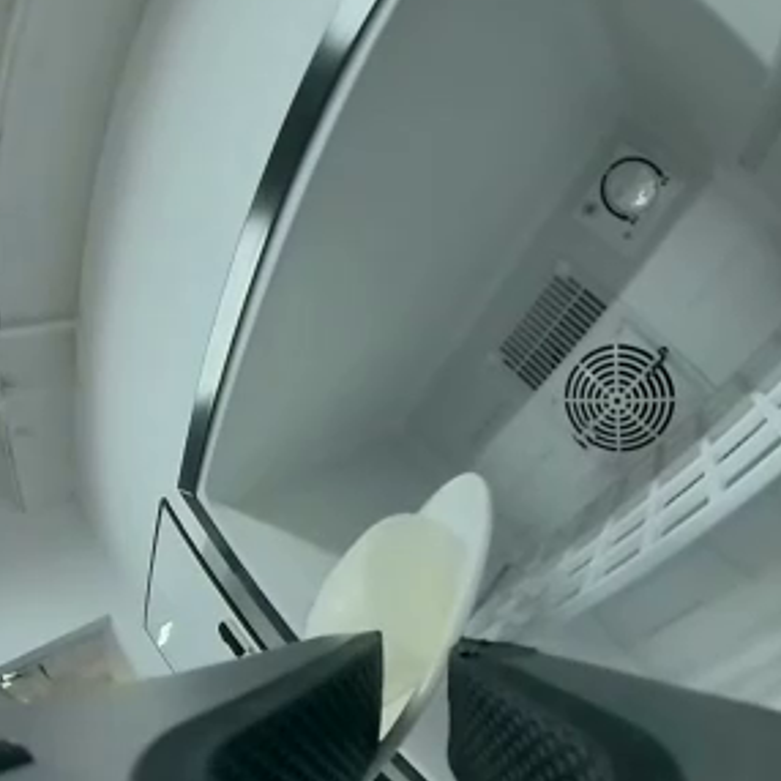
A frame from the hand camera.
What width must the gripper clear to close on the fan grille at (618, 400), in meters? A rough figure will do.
0.08 m.
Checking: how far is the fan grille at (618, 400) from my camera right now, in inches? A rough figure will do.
11 in.
